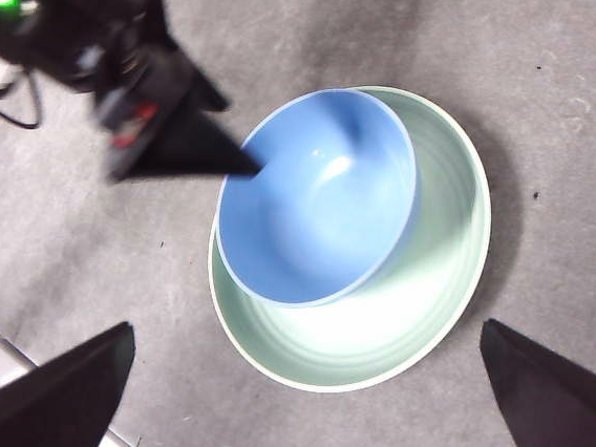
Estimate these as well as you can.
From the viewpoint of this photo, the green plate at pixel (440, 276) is 27.9 cm away.
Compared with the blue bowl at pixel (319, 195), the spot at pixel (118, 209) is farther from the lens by 12.9 cm.
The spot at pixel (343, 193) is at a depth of 33.1 cm.
